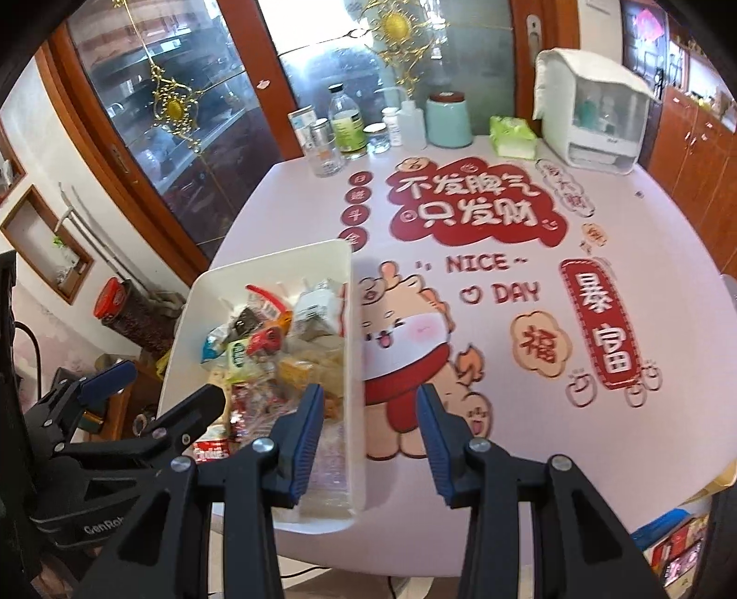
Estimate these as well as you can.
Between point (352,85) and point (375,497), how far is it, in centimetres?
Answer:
roughly 81.2 centimetres
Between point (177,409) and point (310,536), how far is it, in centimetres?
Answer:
roughly 23.6 centimetres
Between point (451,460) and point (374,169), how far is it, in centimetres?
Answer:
roughly 61.4 centimetres
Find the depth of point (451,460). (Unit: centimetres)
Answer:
Somewhere near 7.1 centimetres.
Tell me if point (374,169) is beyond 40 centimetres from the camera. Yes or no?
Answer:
Yes.
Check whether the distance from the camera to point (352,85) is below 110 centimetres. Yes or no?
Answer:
Yes.
